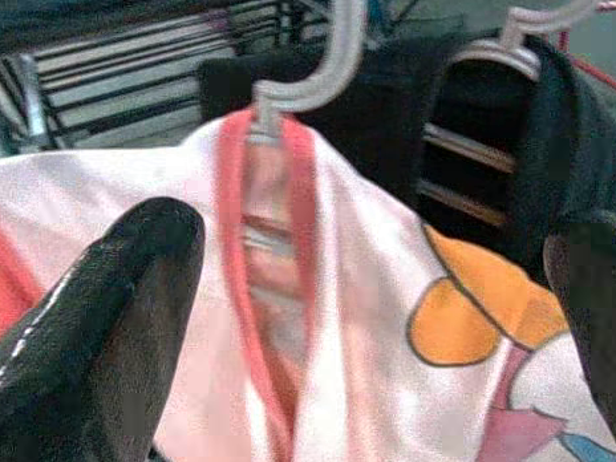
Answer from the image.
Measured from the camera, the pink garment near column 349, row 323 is 192 millimeters away.
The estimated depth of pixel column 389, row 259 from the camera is 181 millimeters.
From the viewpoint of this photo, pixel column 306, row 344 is 195 millimeters away.
